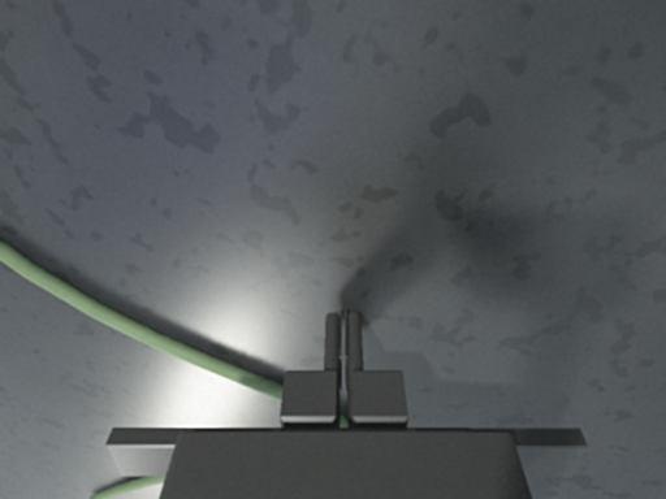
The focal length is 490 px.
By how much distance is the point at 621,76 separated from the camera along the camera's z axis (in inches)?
4.05

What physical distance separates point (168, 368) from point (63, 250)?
0.07 metres

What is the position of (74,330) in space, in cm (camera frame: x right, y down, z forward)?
(-11.7, 3.7, 21.9)

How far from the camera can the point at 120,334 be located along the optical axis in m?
0.21

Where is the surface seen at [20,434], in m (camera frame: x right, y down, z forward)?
(-0.205, 0.121, 0.318)

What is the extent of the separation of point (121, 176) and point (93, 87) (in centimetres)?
2.9

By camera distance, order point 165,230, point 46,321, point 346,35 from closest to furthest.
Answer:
point 346,35 < point 165,230 < point 46,321

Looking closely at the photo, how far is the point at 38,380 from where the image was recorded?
0.26 m

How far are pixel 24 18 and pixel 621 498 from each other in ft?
0.89

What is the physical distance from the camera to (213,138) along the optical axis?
0.447 feet

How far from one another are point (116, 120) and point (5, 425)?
274 mm

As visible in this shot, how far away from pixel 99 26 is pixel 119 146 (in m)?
0.04

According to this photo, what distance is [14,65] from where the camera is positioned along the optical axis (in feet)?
0.45

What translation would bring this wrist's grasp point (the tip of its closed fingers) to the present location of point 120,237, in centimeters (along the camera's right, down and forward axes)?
(-7.9, -3.2, 0.1)

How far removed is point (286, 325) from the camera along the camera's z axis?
0.18 m

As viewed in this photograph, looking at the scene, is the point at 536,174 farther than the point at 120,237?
No

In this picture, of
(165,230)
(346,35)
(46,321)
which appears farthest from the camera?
(46,321)

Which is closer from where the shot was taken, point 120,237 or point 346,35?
point 346,35

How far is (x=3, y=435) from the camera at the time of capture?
1.072 feet

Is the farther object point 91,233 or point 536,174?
point 91,233

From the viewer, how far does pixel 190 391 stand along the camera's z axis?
0.23 m

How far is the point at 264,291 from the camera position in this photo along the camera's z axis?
0.17 m

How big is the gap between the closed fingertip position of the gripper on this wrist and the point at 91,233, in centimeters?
9.6

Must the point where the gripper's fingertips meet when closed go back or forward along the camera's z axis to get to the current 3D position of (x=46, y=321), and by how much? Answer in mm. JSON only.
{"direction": "forward", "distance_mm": 49}

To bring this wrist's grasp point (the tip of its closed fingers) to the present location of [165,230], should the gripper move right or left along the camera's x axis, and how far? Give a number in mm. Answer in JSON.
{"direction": "left", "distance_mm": 60}

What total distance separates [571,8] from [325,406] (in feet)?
0.36

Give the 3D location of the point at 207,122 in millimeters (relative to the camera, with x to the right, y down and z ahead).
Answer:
(-35, -35, 134)
